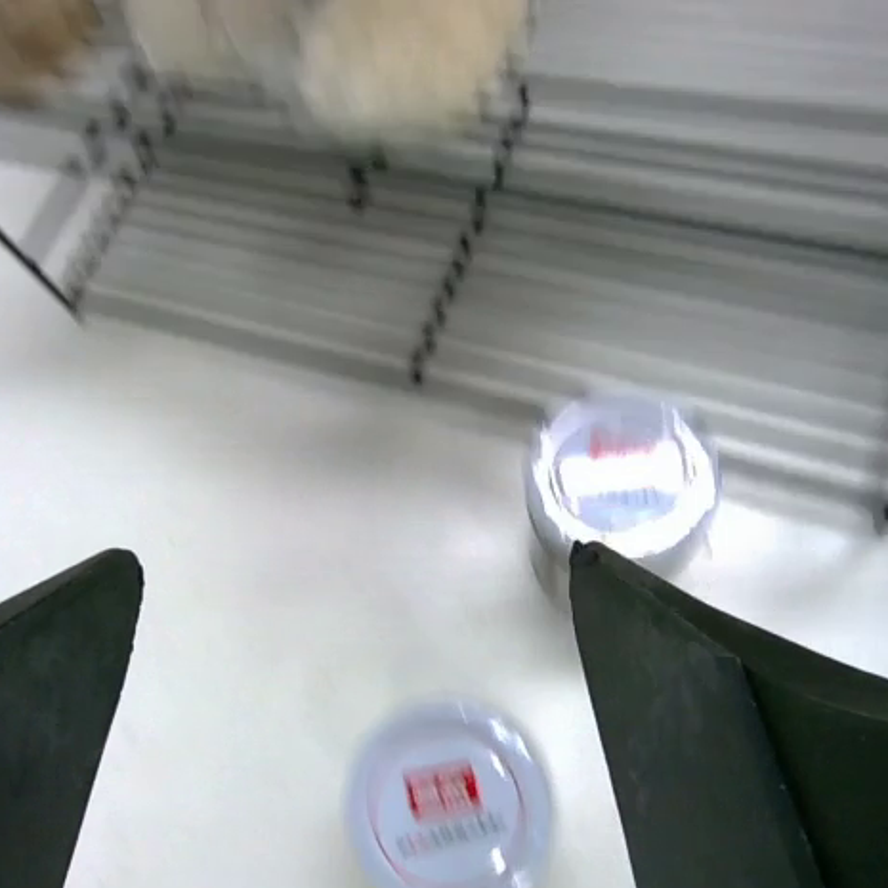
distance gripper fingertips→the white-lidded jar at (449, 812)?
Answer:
roughly 11.1 centimeters
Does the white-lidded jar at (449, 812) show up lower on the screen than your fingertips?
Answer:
yes
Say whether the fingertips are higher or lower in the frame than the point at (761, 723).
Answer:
higher
